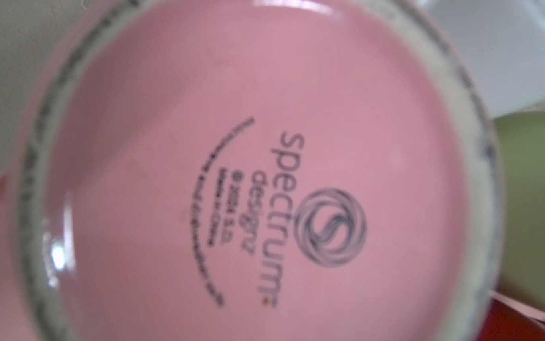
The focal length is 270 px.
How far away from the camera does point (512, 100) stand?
0.096 m

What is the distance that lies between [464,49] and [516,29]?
0.43 inches

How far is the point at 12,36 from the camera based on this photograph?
124 millimetres

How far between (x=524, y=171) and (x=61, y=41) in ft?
0.729

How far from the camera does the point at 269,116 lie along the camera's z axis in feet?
0.154

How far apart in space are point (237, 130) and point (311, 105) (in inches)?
0.52

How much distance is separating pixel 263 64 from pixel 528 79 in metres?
0.081

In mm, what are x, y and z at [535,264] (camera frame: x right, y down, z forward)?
(90, 30, 116)

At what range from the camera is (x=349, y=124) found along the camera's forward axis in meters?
0.049

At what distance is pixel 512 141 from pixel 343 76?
0.111 m

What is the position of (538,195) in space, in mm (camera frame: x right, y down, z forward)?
(90, 7, 111)

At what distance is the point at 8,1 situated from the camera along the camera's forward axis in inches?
4.81

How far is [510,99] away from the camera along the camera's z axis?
0.095 meters

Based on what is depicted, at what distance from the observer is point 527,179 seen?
11.4cm

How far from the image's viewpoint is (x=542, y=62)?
0.255 ft

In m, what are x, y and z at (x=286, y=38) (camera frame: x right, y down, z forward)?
(0.002, -0.021, 0.044)

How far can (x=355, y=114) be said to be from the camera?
1.93 inches
